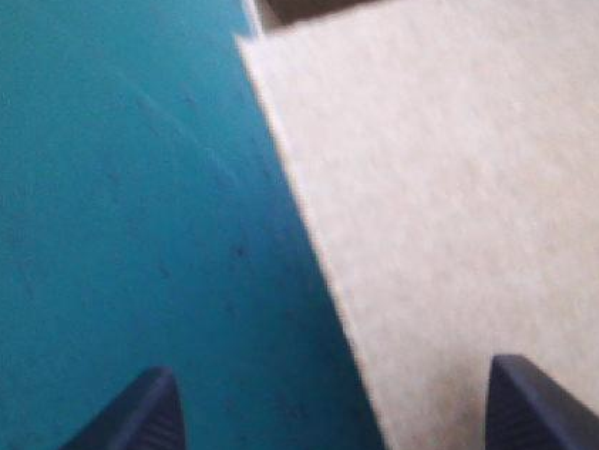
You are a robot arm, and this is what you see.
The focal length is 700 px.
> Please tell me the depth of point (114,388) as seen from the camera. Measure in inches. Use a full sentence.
Relative to the camera, point (114,388) sits at a depth of 9.8 inches.
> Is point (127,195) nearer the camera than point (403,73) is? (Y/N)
N
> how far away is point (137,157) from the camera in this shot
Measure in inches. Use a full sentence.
Relative to the camera, point (137,157) sits at a depth of 9.6 inches.
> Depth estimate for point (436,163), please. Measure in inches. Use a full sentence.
Seen from the camera, point (436,163) lies at a depth of 5.0 inches.
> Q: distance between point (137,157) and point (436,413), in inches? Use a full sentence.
As the crow flies, point (137,157) to point (436,413) is 6.1 inches.
